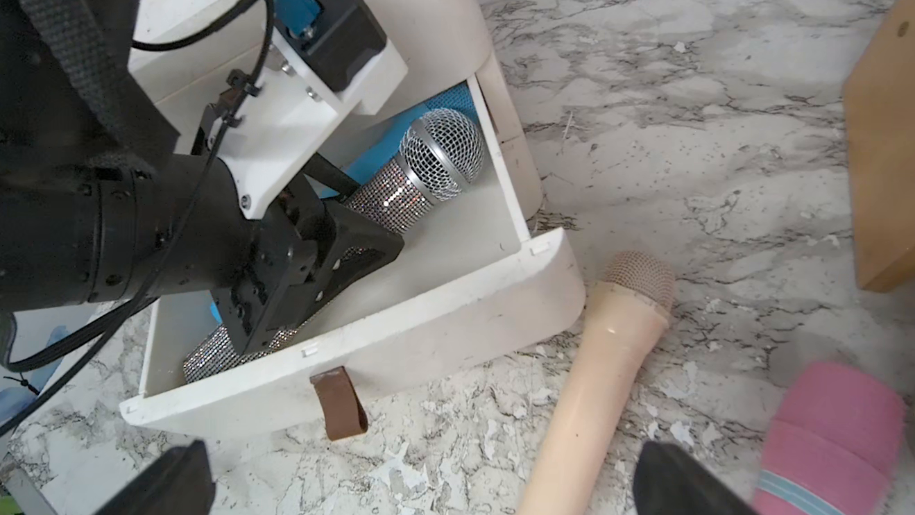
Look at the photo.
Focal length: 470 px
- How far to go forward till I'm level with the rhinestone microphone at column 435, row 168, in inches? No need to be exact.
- 6 inches ahead.
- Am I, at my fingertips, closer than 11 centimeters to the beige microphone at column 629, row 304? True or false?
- false
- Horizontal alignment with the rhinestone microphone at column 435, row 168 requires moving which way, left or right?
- That's right.
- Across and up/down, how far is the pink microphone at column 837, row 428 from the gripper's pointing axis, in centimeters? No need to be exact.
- You'd move 20 centimeters to the right and 9 centimeters down.
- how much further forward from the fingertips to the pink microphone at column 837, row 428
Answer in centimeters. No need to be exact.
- 9 centimeters ahead.
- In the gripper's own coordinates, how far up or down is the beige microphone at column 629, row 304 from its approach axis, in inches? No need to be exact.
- Go 3 inches down.
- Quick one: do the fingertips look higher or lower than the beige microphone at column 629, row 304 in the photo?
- In the photo, the fingertips appear lower than the beige microphone at column 629, row 304.
